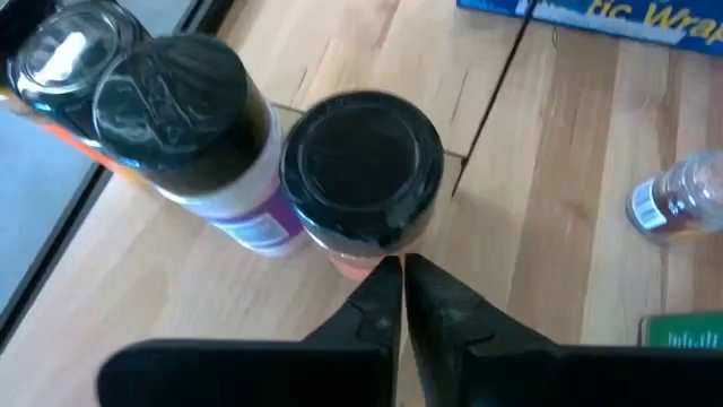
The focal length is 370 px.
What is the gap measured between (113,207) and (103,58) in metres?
0.134

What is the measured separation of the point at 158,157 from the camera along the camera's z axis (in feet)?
0.312

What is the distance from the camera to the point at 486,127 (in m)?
0.263

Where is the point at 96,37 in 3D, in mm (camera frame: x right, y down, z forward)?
(-86, -54, 116)

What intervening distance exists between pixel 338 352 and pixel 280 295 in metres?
0.168

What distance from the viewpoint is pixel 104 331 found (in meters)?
0.192

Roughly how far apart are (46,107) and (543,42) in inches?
12.20

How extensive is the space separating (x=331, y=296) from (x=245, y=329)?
0.047 meters

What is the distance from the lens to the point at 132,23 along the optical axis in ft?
0.388

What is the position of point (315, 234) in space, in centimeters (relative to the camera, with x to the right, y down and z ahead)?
(-1.3, 0.8, 9.9)

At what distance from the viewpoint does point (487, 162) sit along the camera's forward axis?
0.254m

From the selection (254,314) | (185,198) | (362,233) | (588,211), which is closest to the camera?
(362,233)

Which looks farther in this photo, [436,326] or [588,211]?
[588,211]

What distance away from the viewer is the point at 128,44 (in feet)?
0.376

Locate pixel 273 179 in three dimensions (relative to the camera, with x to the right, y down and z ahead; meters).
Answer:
(-0.032, -0.010, 0.130)

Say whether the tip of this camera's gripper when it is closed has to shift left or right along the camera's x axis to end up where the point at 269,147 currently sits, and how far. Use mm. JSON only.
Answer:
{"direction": "left", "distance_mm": 41}

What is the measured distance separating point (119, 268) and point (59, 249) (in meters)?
0.067

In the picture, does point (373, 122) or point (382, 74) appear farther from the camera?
point (382, 74)

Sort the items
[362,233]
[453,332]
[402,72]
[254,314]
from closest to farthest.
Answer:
1. [453,332]
2. [362,233]
3. [254,314]
4. [402,72]

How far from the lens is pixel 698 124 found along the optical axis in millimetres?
251

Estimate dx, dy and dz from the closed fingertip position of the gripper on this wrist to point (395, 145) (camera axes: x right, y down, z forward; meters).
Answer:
(-0.002, -0.035, -0.013)

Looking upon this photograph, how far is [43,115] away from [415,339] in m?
0.134

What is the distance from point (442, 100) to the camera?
0.898 feet

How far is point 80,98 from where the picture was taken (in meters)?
0.112

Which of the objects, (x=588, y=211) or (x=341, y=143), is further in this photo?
(x=588, y=211)

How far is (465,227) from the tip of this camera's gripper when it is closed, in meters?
0.143

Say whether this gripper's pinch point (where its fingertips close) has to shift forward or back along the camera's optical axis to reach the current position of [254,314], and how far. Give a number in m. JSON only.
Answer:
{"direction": "forward", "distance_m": 0.082}
